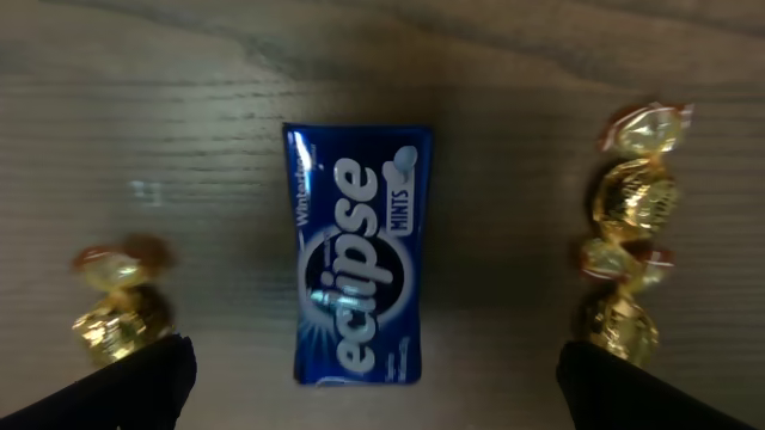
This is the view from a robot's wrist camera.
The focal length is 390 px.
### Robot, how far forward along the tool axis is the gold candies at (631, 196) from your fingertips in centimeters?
3.3 centimeters

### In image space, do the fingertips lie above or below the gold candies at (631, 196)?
below

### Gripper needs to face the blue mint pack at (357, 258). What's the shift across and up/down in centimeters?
0.6 centimeters left, 1.8 centimeters up

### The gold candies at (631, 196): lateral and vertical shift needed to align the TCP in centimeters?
7.4 centimeters right, 2.5 centimeters up

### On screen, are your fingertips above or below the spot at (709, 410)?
above

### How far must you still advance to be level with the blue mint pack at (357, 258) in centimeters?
1.0 centimeters

